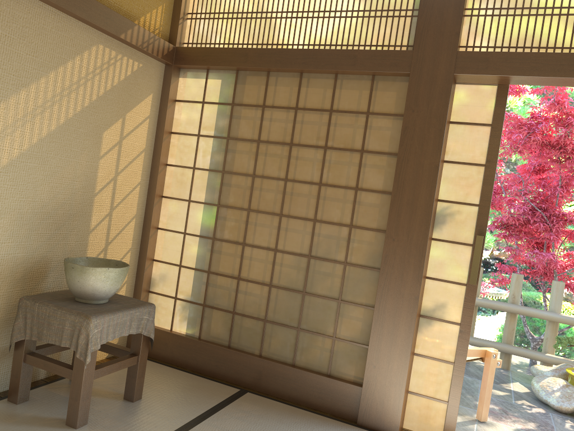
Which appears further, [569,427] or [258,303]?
[569,427]

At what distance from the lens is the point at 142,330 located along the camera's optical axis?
2.92 m

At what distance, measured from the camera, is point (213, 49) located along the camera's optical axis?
143 inches

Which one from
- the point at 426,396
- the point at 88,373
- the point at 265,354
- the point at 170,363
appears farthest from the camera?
the point at 170,363

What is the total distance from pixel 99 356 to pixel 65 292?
32.6 inches

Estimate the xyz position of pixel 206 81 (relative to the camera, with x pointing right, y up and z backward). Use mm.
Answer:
(-606, 1011, -3745)

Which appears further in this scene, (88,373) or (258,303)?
(258,303)

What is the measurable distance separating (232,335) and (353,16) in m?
2.36

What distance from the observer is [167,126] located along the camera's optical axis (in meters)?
3.81

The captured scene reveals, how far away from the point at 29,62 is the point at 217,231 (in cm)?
162

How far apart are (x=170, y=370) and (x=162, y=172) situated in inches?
58.0

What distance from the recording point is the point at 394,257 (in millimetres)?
3072

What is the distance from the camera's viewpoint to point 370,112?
3.25 metres

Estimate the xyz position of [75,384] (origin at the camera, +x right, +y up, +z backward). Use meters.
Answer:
(-1.09, -0.88, -2.58)

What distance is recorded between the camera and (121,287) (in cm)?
370

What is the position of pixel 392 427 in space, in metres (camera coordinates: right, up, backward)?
(0.64, -1.30, -3.05)

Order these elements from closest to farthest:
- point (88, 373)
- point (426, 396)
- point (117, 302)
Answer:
point (88, 373) < point (117, 302) < point (426, 396)

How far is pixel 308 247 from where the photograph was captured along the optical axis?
339 centimetres

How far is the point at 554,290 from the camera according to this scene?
17.0ft

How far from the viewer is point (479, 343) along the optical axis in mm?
5341

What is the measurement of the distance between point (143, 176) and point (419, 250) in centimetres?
208

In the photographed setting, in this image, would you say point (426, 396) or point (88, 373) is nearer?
point (88, 373)

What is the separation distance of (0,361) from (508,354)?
4.76 m
